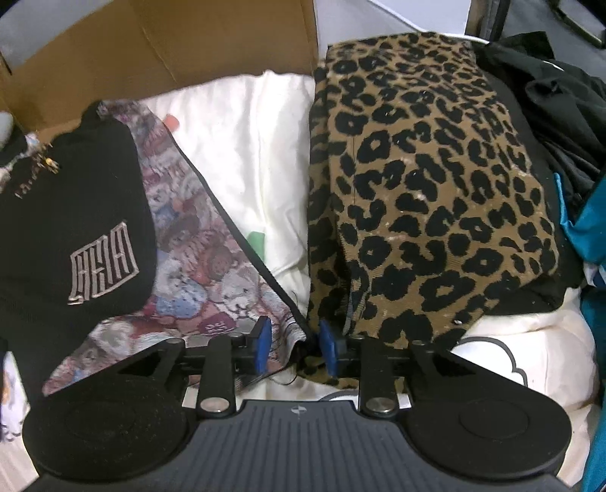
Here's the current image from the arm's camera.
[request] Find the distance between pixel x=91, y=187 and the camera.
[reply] 26.4 centimeters
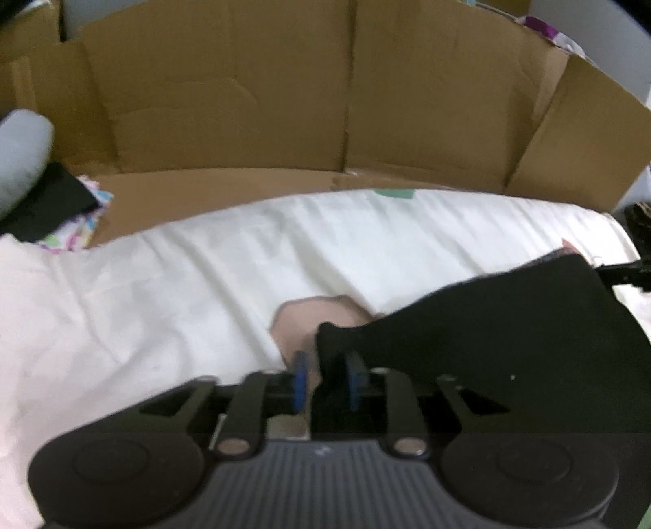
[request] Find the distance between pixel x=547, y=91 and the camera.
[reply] 19.8 centimeters
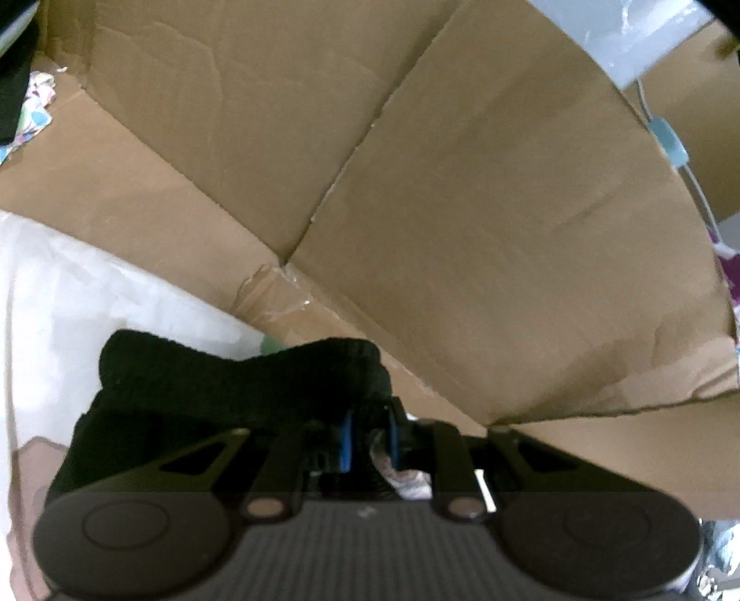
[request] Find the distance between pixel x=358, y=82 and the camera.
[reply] 13.7 centimeters
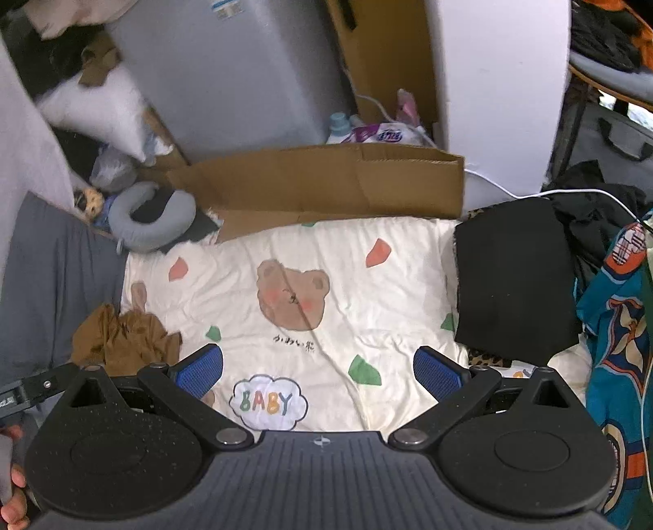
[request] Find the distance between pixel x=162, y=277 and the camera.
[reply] 81.4 centimeters
